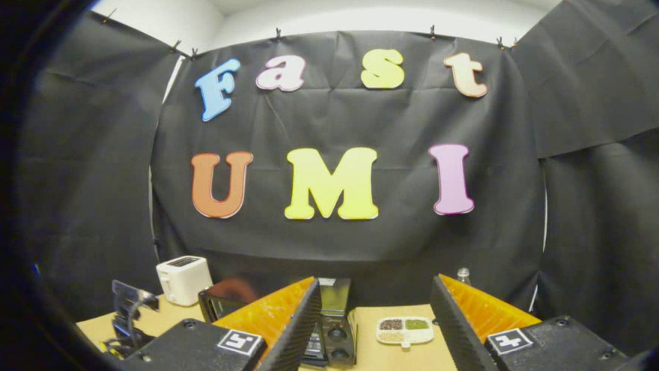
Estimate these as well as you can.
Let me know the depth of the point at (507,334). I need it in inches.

2.1 inches

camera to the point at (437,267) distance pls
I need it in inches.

30.9 inches

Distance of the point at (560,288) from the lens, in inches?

19.6 inches

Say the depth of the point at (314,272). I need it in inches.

32.9 inches

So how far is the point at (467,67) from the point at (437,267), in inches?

42.0 inches

